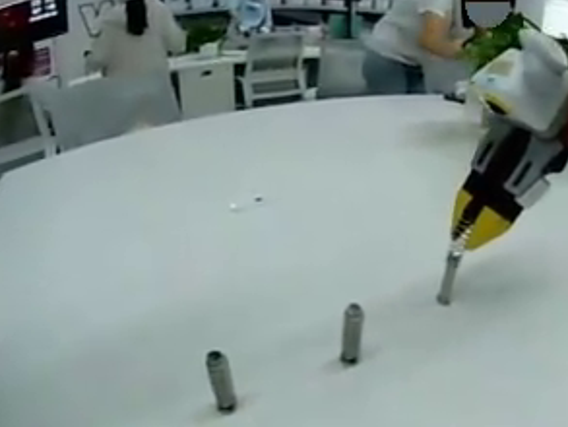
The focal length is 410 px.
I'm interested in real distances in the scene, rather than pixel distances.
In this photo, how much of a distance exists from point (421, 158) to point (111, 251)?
23.52 inches

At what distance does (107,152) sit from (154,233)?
1.651 ft

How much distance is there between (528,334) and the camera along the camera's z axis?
13.27 inches

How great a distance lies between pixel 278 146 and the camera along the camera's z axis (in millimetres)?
867

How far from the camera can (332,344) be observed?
349 millimetres

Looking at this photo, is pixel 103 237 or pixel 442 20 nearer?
pixel 103 237

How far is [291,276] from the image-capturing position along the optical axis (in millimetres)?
445

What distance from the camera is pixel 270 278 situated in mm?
444

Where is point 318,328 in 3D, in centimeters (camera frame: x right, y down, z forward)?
(3.1, 10.6, 36.8)

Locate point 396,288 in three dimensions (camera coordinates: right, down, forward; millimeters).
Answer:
(118, 78, 416)

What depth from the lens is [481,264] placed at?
17.65 inches

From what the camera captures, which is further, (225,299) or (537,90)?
(225,299)

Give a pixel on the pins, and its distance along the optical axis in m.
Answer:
(351, 332), 0.313 m

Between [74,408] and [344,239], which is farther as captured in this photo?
[344,239]

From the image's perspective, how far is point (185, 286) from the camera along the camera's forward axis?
1.438 ft

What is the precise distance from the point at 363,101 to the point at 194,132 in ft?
1.913

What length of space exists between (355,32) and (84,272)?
4.019m

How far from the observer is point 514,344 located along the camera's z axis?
32.7cm
